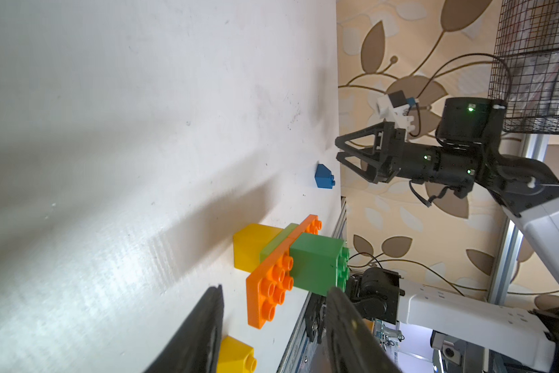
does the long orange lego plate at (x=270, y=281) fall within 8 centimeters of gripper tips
yes
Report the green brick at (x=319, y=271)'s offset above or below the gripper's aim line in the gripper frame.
5.0 centimeters down
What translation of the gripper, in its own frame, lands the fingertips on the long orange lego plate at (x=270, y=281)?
0.3 centimeters left / 3.7 centimeters down / 3.7 centimeters forward
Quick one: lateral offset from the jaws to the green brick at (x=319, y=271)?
3.3 centimeters right
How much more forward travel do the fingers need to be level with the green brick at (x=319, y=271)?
5.6 centimeters
